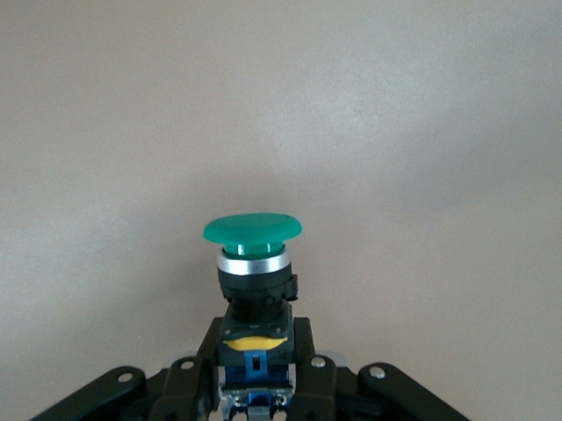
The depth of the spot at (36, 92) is 31.4 centimeters.
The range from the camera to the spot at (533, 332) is 34.5 centimeters.
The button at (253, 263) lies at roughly 13.2 centimeters from the camera.
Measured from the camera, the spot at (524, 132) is 31.4 centimeters away.
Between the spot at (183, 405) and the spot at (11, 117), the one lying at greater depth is the spot at (11, 117).
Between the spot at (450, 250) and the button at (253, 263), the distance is 26.7 centimeters.
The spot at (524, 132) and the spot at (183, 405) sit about 36.0 centimeters from each other.
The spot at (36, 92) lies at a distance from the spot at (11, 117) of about 3.5 centimeters.
